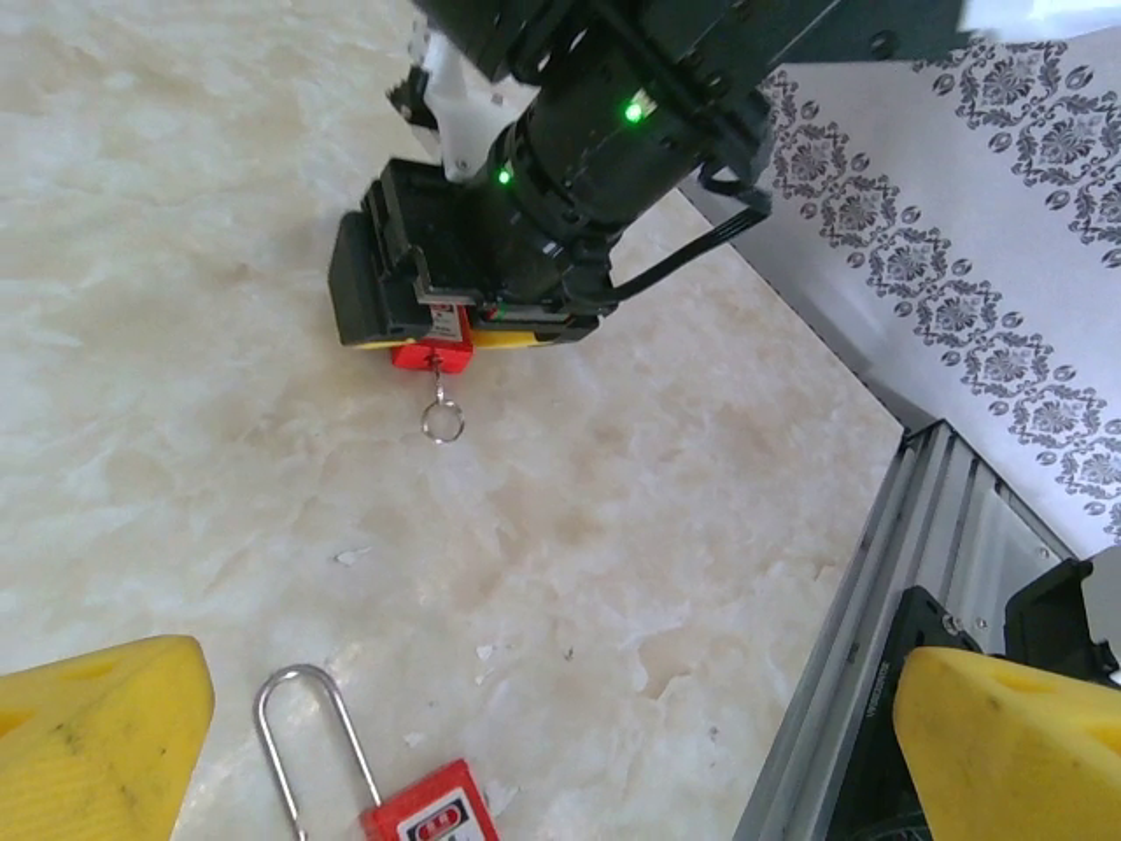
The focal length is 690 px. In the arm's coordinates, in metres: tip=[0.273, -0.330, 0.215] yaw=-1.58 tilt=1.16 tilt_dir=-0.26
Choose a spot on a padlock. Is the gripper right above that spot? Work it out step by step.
Padlock: pixel (442, 806)
Spot straight below the gripper: (265, 823)
Gap right in the image ≈ 0.056 m
Gap up in the image ≈ 0.007 m
Image right, in the arm's axes = (cos(yaw), sin(yaw)) = (cos(-1.58), sin(-1.58)) = (-0.009, -1.000)
Image up, in the arm's axes = (-sin(yaw), cos(yaw)) = (1.000, -0.009)
Move = gap right × image right + gap up × image up = 0.056 × (-0.009, -1.000) + 0.007 × (1.000, -0.009) = (0.006, -0.056) m
New position = tip + move = (0.273, -0.330) + (0.006, -0.056) = (0.279, -0.386) m
Distance to move = √(0.006² + (-0.056)²) = 0.056 m
Lined up (within 0.02 m)? 0.056 ≥ 0.02, so no
